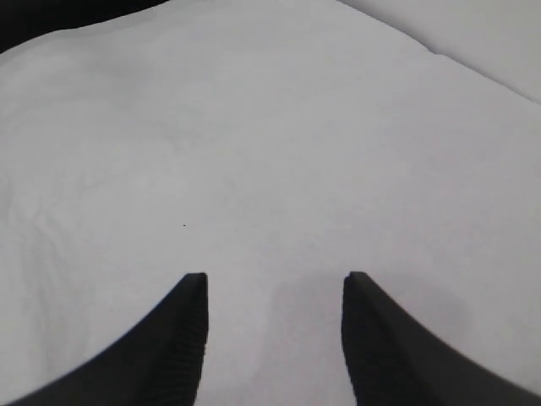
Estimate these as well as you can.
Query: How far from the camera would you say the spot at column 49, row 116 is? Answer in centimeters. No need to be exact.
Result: 38
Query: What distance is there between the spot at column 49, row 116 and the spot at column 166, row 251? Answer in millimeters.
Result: 212
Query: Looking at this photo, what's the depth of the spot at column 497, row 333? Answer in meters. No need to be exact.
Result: 0.21
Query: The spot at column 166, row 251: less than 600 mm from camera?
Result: yes
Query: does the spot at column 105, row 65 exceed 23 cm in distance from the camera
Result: yes
